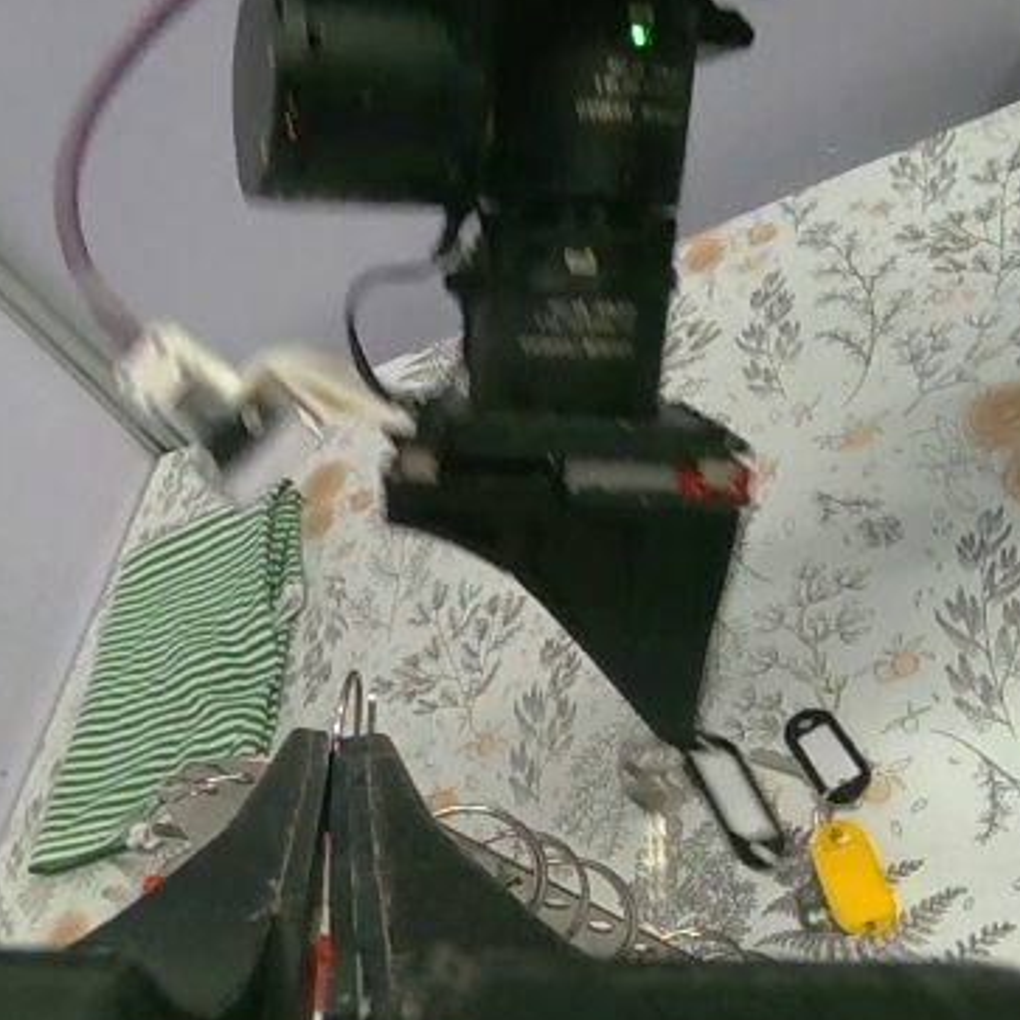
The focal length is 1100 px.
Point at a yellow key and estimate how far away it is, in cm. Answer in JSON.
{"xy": [855, 886], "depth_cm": 40.6}
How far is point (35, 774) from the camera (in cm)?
82.2
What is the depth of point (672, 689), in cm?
32.9
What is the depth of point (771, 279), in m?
0.642
